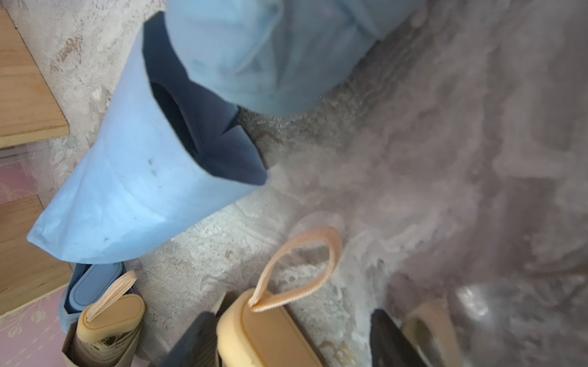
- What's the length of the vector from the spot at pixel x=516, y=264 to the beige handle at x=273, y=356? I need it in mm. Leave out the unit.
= 93
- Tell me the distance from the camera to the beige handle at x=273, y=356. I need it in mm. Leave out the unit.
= 122
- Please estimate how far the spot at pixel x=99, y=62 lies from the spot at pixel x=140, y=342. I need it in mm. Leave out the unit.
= 302
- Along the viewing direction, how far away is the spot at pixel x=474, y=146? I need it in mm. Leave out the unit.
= 71
